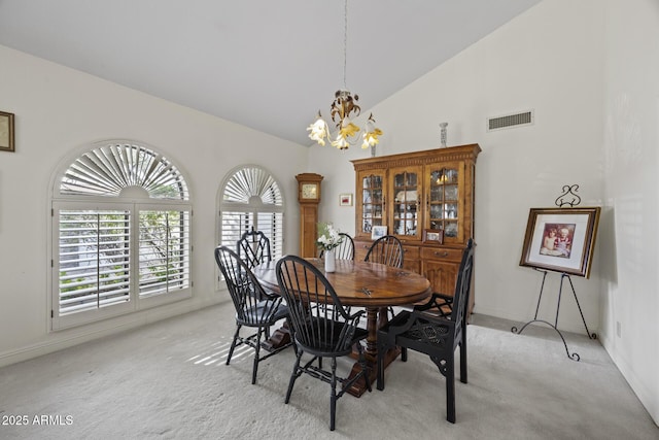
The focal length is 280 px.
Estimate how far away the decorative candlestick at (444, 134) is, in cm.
377.7
